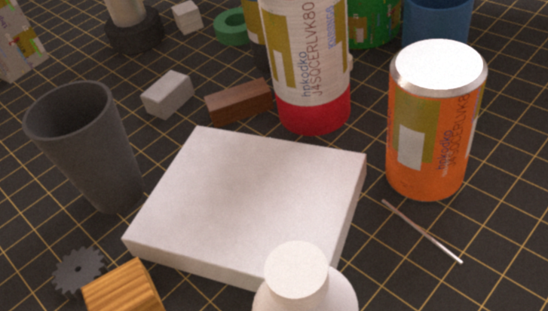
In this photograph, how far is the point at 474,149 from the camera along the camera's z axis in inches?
16.83

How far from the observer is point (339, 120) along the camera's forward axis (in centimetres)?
46.5

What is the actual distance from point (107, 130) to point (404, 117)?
231 mm

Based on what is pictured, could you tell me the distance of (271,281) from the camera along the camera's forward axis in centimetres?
21.4

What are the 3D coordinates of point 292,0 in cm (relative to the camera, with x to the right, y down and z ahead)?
(1.5, -12.1, 36.2)

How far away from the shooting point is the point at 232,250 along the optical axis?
357mm

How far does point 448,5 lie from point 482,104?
0.406 feet

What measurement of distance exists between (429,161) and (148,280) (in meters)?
0.232

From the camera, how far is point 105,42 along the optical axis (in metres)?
0.656

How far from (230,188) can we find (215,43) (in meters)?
0.279

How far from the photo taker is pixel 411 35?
490 millimetres

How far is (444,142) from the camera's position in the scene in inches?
13.35

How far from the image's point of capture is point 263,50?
530mm

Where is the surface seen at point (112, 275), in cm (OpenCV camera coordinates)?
(-12.4, 9.2, 35.7)

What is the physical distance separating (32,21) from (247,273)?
2.006 ft

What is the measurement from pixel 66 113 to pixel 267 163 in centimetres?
18.3

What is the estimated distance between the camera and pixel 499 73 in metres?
0.493

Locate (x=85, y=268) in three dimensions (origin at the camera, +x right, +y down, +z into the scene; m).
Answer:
(-0.156, 0.094, 0.386)
